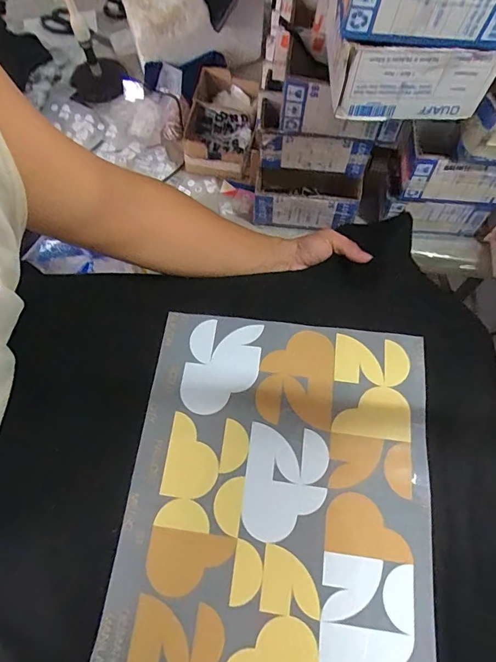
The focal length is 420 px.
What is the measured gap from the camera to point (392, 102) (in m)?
0.439

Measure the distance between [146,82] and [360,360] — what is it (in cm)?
68.5

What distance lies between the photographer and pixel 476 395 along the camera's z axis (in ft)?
1.399

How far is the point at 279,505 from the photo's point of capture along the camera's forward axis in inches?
15.90

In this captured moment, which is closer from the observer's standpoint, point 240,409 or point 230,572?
point 230,572

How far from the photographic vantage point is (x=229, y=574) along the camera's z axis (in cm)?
38.3

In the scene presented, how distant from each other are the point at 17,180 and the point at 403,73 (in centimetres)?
36.1

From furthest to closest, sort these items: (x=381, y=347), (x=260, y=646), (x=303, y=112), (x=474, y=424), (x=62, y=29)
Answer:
(x=62, y=29)
(x=303, y=112)
(x=381, y=347)
(x=474, y=424)
(x=260, y=646)

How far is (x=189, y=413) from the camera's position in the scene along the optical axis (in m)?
0.441

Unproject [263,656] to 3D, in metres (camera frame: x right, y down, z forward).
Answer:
(0.013, 0.275, 0.358)

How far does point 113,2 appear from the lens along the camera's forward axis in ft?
2.962

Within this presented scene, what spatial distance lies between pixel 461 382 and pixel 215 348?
26.1 cm

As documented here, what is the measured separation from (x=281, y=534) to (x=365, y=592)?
8.6cm

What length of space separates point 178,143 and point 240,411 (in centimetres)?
54.7

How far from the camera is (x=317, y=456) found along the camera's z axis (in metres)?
0.422

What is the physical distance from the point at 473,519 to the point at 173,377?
0.328m

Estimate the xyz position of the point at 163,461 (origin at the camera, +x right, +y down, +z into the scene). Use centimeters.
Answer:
(-8.5, 13.1, 42.2)

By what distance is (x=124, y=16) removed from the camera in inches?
36.11

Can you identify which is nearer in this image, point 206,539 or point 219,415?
point 206,539

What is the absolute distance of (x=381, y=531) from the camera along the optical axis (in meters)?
0.395

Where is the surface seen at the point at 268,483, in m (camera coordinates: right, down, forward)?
(0.020, 0.149, 0.412)

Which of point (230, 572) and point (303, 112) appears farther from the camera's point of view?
point (303, 112)

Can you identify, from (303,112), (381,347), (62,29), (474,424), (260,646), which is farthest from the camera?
(62,29)
